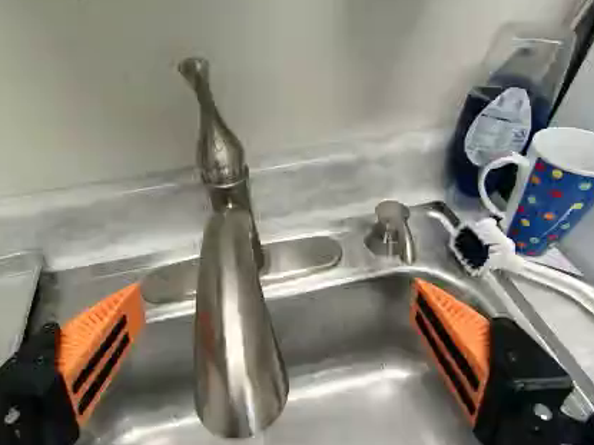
Query: Does the soap bottle at (507, 108) miss out on being the less distant of it and the faucet from the lens?
Result: yes
Query: If the arm drove the camera straight at either of the faucet or the soap bottle at (507, 108) at the same speed, which would leave less time to stop before impact?
Result: the faucet
Query: Keeping the soap bottle at (507, 108) visible while masking the faucet, from which side of the image should a card slide in: right or left?
Result: left
Query: If a tracker's offset is estimated x minus true x (rightward positive), and it put the estimate on the soap bottle at (507, 108) when the truth was the faucet, is the offset positive or negative?
Result: positive
